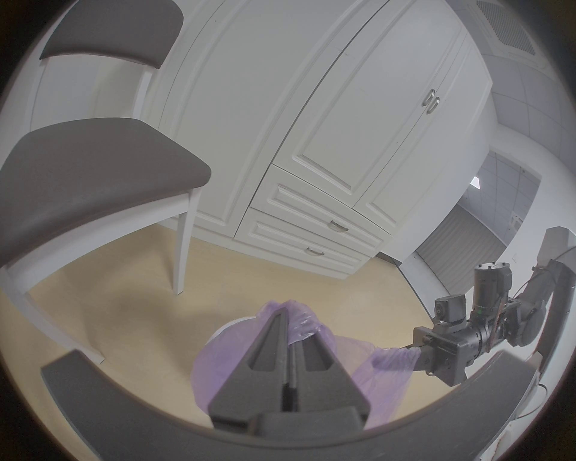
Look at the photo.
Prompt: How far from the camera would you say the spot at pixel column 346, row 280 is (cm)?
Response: 105.8 cm

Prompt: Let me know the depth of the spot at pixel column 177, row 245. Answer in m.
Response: 0.321 m

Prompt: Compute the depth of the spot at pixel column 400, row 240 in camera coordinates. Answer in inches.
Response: 69.3 in

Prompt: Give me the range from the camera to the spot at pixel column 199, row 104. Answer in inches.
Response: 13.4 in

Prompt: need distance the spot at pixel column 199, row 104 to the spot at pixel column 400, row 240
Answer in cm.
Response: 229.5 cm

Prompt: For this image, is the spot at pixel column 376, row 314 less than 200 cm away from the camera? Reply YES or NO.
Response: YES

